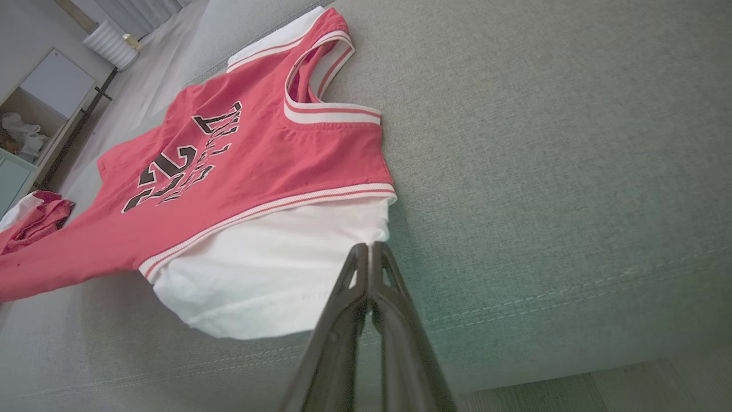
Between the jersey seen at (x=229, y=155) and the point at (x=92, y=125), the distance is three hundred one centimetres.
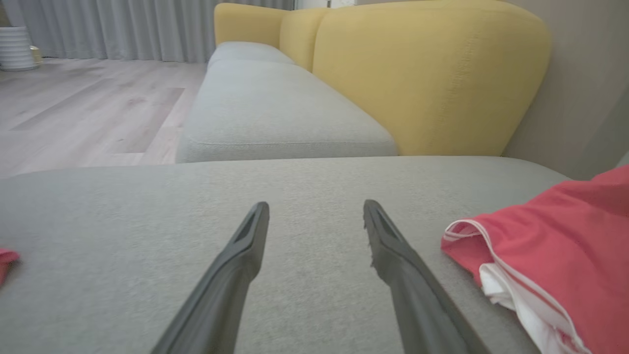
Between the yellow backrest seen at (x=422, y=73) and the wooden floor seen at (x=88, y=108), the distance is one hundred ninety centimetres.
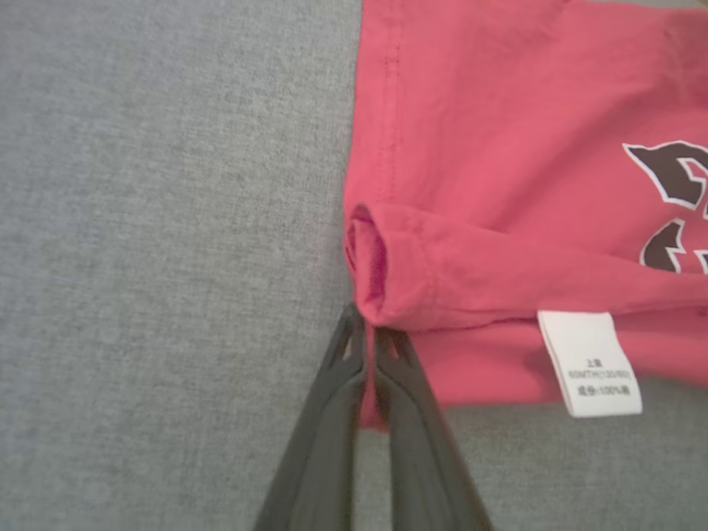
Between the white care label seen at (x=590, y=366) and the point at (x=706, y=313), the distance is eight centimetres.
